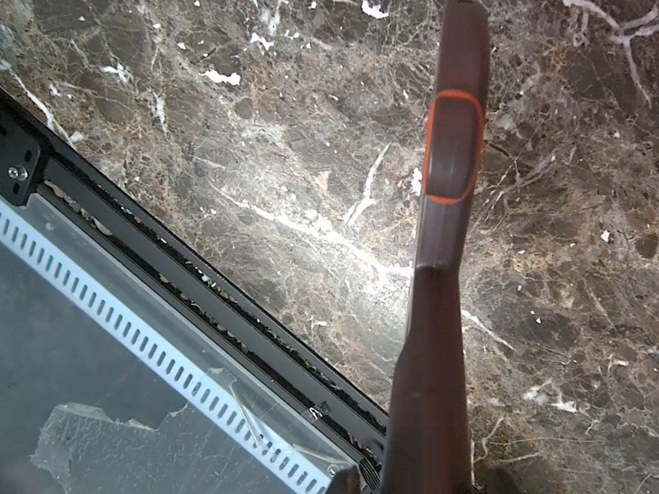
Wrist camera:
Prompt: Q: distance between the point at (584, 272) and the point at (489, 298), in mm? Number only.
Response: 74

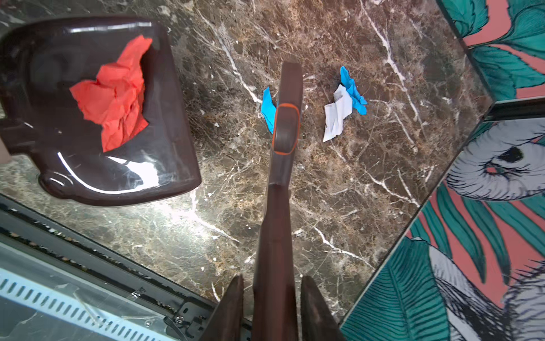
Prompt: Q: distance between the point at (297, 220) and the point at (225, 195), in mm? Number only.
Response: 150

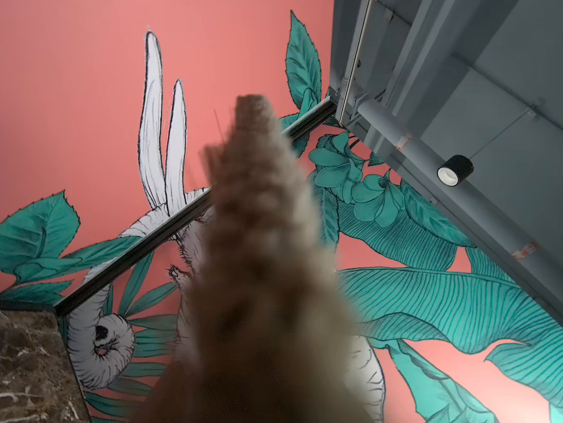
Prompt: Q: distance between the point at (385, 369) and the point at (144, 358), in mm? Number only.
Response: 570

